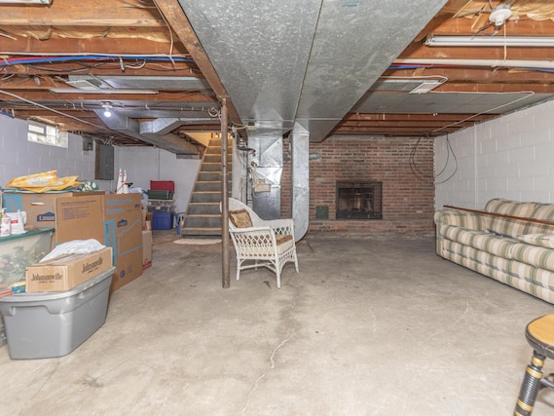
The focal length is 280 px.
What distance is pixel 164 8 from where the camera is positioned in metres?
1.55

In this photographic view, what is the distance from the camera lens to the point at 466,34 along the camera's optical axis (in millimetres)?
2134

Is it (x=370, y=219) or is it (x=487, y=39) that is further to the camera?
(x=370, y=219)

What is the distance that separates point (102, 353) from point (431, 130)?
619 cm

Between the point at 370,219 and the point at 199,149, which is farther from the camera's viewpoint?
the point at 199,149

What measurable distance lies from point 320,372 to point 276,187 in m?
3.62

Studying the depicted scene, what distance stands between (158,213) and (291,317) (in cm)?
570

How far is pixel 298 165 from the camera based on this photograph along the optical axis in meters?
4.73

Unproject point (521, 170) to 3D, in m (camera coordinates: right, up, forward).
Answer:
(3.49, 0.53, 4.02)

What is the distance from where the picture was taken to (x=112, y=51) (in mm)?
2309

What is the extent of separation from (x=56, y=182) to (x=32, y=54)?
1.11 m

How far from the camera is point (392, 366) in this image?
63.2 inches

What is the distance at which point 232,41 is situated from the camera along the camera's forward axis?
1844 mm

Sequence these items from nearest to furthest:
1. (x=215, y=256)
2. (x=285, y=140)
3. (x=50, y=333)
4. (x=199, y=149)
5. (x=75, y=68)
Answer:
1. (x=50, y=333)
2. (x=75, y=68)
3. (x=215, y=256)
4. (x=285, y=140)
5. (x=199, y=149)

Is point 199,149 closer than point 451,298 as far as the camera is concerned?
No

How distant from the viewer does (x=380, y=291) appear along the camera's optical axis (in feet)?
9.27

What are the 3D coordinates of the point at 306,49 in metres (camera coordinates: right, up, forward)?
(0.20, 1.10, 1.92)

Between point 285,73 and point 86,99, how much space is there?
9.02ft

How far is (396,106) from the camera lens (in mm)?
3786

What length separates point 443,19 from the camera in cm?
207

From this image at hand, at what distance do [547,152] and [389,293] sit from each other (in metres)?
2.95

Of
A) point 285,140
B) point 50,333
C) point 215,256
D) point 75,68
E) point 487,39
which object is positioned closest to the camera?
point 50,333

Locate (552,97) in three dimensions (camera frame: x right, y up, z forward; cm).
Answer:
(342, 137, 351)
